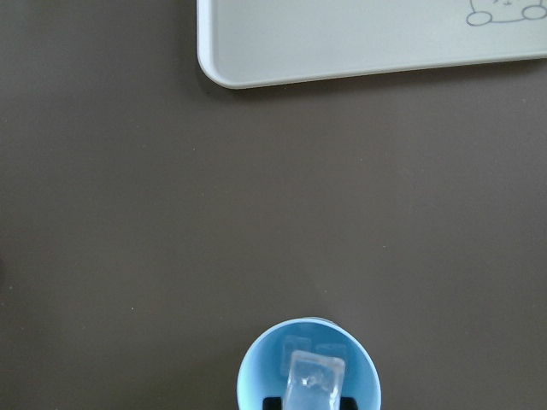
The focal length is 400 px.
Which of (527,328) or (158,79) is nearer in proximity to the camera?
(527,328)

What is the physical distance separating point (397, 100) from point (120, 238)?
0.829 ft

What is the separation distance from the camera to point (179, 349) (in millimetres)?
310

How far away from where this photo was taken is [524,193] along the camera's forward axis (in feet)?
0.949

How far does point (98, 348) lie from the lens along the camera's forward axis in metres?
0.320

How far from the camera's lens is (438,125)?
0.305 meters

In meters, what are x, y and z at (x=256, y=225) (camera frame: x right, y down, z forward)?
(-0.014, 0.018, 0.315)

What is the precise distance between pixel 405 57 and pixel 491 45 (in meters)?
0.065

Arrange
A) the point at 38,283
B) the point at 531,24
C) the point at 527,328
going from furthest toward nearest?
the point at 38,283 > the point at 531,24 > the point at 527,328

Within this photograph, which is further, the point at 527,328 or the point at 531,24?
the point at 531,24

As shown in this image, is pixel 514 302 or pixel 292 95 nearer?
pixel 514 302

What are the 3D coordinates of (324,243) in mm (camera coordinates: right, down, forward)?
(38, 31, 305)

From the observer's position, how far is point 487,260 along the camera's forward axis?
28.6 cm

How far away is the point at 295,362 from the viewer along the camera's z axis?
0.193m

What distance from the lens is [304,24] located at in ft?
1.092

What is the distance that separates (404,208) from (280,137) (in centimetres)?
11.2

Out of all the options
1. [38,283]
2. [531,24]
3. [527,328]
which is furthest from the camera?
[38,283]

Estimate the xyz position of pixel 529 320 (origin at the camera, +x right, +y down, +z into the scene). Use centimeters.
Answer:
(17.9, 8.2, 27.7)

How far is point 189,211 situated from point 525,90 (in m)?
0.278

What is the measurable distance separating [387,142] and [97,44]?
0.899ft

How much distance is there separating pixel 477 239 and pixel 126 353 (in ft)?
0.930

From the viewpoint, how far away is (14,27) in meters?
0.378

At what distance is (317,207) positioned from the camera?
0.310 m
